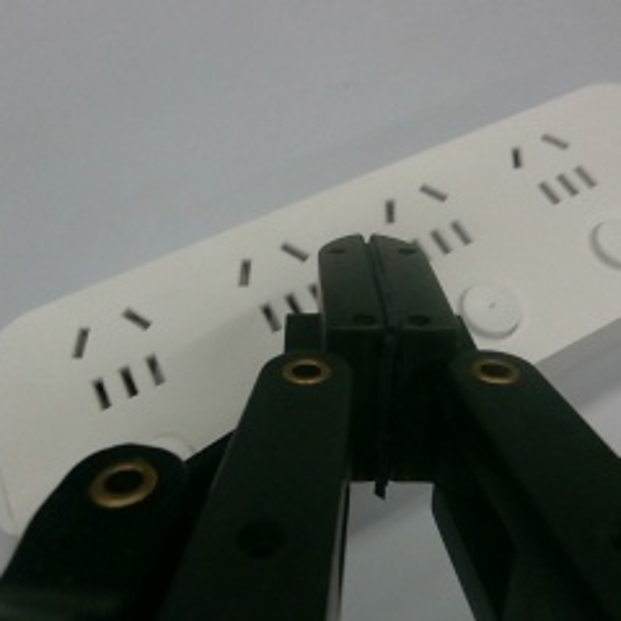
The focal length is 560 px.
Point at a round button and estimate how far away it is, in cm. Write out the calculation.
Position in the image: (492, 304)
Edges: (463, 296), (516, 322)
Size in the image = √((516 - 463)² + (322 - 296)²) = 59 px
Actual size ≈ 1.4 cm
Depth = focal length · actual size / size in the image = 560 · 1.4 / 59 = 13.3 cm
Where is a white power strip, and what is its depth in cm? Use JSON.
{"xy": [575, 213], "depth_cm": 15.2}
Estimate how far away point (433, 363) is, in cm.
8.4
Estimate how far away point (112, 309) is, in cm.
13.6
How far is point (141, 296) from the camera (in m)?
0.14
